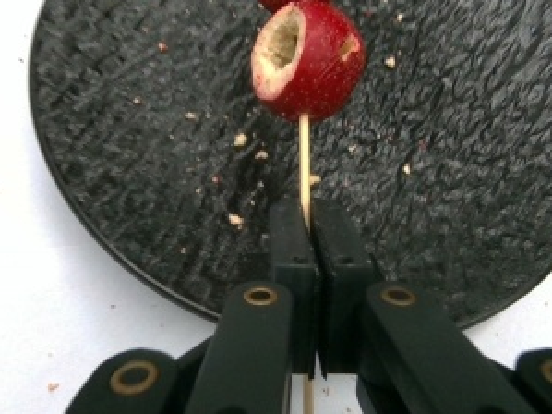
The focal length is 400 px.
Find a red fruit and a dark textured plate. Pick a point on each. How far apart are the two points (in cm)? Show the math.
Red fruit: at (309, 50), depth ≈ 9.3 cm
Dark textured plate: at (458, 148), depth ≈ 15.2 cm
Difference in the image plane ≈ 6.5 cm
Depth difference = 15.2 - 9.3 = 5.9 cm
Total distance = √(difference in the image plane² + depth difference²) = √(6.5² + 5.9²) = 8.8 cm
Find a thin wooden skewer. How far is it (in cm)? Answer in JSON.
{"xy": [303, 133], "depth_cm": 10.7}
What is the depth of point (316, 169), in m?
0.14
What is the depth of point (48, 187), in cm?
14.2
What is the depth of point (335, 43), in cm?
9.4
